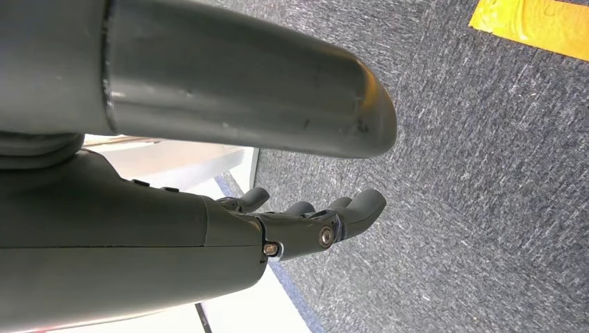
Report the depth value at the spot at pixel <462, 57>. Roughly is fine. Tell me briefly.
I'd say 367 millimetres.
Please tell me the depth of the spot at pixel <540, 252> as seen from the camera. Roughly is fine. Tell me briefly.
Approximately 340 millimetres.
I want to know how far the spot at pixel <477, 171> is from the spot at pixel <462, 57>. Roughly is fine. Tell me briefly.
Around 144 millimetres.
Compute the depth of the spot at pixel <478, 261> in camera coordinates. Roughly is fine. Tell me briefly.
400 millimetres or so.
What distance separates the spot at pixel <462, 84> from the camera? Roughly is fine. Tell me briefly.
It's roughly 374 millimetres from the lens.
